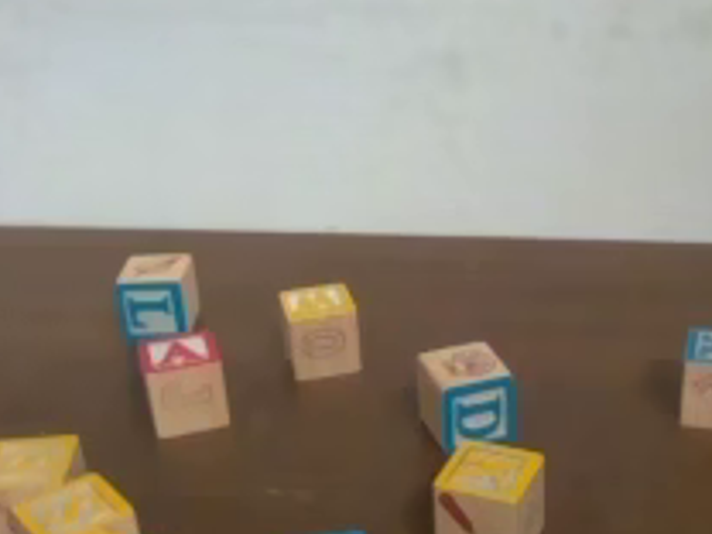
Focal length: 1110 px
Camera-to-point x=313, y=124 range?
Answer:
That's 25.2 inches.
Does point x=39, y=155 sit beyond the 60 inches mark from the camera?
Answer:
no
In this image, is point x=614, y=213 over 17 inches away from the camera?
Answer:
yes
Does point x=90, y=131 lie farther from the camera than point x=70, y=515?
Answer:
yes
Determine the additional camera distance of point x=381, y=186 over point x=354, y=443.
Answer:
My estimate is 7.6 inches.
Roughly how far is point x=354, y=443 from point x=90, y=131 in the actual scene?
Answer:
11.8 inches
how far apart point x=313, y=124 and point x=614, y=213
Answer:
Roughly 7.0 inches in a straight line.
